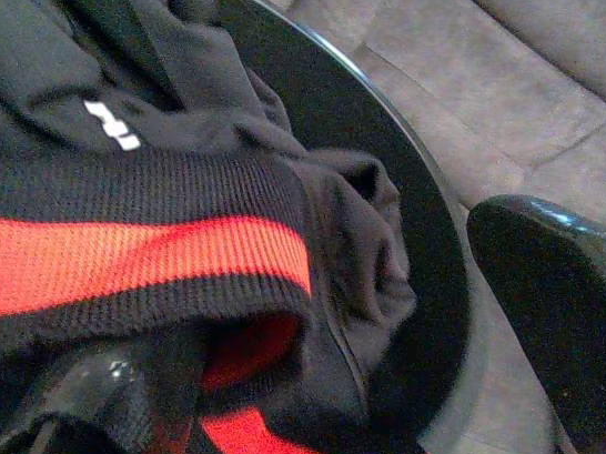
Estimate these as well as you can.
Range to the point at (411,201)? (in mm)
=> Roughly 253 mm
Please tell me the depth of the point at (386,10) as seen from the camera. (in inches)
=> Roughly 32.9 in
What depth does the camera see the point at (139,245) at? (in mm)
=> Roughly 69 mm
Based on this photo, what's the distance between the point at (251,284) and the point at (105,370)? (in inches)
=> Roughly 0.9 in
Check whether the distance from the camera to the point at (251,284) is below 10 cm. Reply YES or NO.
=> YES
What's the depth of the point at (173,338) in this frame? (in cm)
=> Roughly 6.3 cm
